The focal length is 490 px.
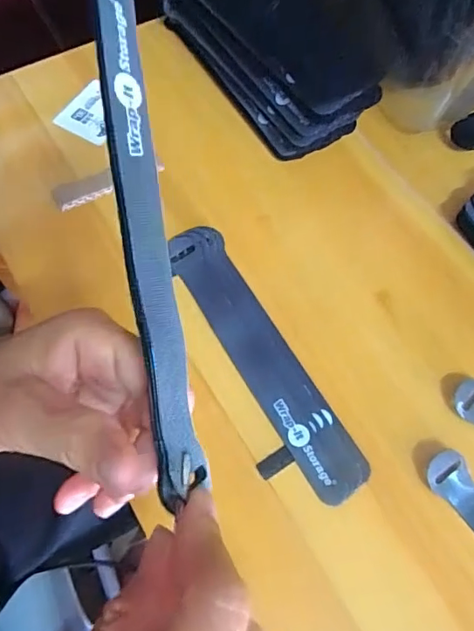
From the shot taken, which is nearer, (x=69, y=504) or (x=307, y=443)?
(x=69, y=504)

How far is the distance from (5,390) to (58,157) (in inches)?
15.25

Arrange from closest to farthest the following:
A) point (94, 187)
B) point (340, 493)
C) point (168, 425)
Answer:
point (168, 425), point (340, 493), point (94, 187)

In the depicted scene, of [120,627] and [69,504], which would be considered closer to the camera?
[120,627]

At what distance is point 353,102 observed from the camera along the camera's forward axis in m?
0.349

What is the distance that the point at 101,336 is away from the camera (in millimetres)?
199

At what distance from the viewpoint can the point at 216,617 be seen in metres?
0.133

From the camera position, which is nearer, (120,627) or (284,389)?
(120,627)

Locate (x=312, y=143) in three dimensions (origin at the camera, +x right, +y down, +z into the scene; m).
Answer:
(0.060, -0.135, 0.379)

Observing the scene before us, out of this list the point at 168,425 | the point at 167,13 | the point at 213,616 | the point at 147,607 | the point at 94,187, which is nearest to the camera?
the point at 213,616

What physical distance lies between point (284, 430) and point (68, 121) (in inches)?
11.86

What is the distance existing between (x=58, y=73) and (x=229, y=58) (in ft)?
0.535

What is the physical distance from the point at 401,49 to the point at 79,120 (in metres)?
0.259

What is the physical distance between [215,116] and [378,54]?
0.159 meters

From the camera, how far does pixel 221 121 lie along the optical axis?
430 millimetres

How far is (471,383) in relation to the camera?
329 millimetres

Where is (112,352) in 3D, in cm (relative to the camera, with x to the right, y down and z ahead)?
(-5.0, 1.4, 19.9)

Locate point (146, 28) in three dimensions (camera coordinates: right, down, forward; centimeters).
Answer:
(-8.7, -27.6, 45.6)

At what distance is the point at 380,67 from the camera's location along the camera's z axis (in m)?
0.326

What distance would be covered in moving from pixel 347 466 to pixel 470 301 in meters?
0.188

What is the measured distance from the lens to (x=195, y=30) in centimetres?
41.9

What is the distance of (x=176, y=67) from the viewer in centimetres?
45.1

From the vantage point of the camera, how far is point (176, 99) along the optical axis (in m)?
0.454
